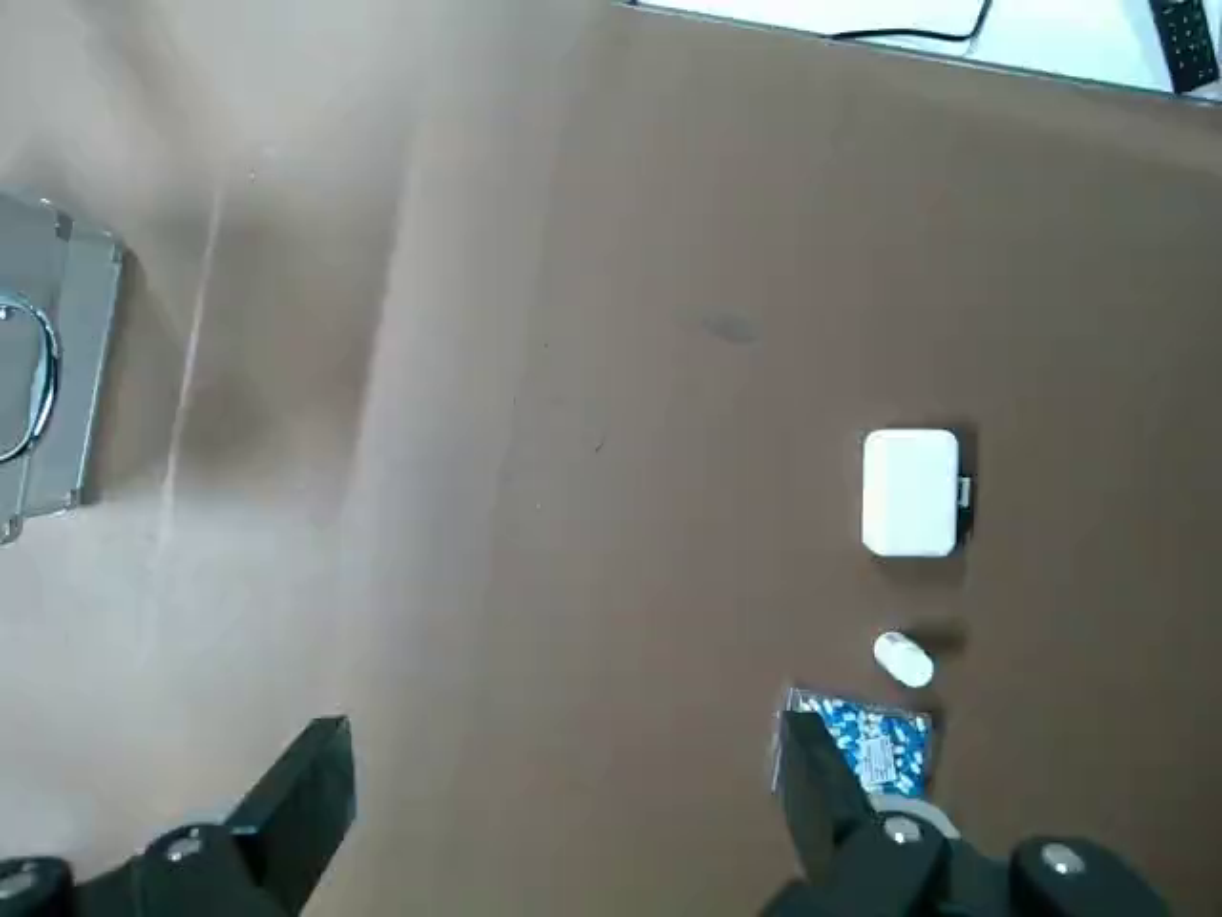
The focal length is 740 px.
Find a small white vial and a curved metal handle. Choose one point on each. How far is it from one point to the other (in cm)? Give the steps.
Small white vial: pixel (898, 654), depth ≈ 62.8 cm
Curved metal handle: pixel (14, 304), depth ≈ 50.2 cm
Offset across the image ≈ 70.7 cm
Depth offset = 62.8 - 50.2 = 12.6 cm
Distance = sqrt(offset across the image^2 + depth offset^2) = sqrt(70.7^2 + 12.6^2) = 71.8 cm
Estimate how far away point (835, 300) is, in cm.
65.0
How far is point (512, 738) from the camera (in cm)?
67.2
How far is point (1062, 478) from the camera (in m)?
0.66
